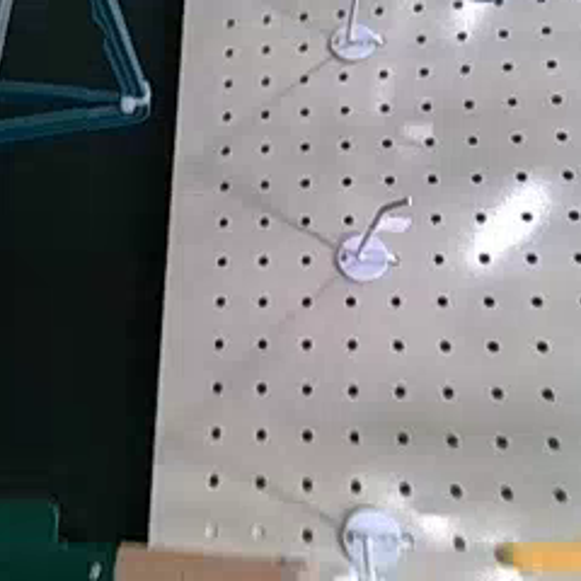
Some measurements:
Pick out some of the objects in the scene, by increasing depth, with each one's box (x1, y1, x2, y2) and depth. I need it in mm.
white pegboard hook: [341, 506, 412, 581]; 303 mm
white pegboard hook: [336, 199, 412, 283]; 347 mm
white pegboard hook: [329, 0, 382, 63]; 393 mm

